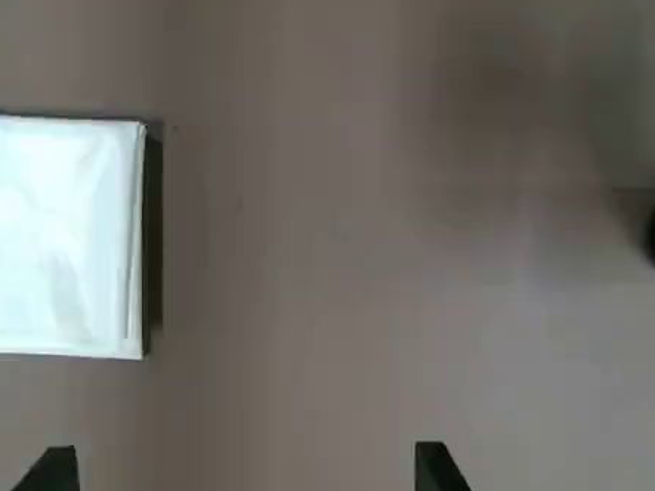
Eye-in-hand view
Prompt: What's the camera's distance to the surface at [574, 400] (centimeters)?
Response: 61.8

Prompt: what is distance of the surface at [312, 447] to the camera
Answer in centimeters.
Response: 60.4

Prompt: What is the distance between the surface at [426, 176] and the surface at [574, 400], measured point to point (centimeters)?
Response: 28.4

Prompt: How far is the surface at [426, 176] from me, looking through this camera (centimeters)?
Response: 57.4

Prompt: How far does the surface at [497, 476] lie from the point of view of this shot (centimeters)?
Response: 62.3

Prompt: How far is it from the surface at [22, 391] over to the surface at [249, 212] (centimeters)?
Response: 30.4

